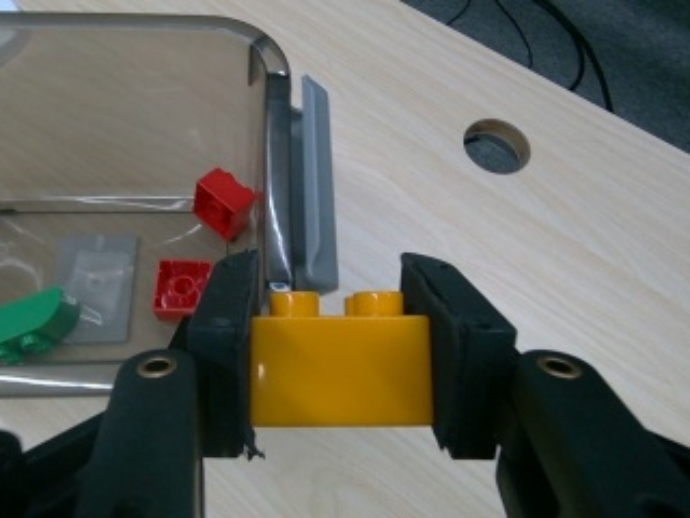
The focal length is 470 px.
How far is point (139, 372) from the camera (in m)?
0.069
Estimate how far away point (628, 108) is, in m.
1.210
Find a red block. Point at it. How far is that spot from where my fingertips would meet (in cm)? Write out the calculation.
Where the fingertips would meet: pixel (327, 286), depth: about 11.2 cm
Red block: pixel (223, 201), depth: about 28.5 cm
Ahead = object depth - fingertip depth = 28.5 - 11.2 = 17.3 cm
Right of the fingertips: about -4.9 cm
Down from the fingertips: about -4.1 cm
Total distance = sqrt(ahead^2 + right^2 + down^2) = sqrt(17.3^2 + (-4.9)^2 + (-4.1)^2) = 18.4 cm
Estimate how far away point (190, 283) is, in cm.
27.5
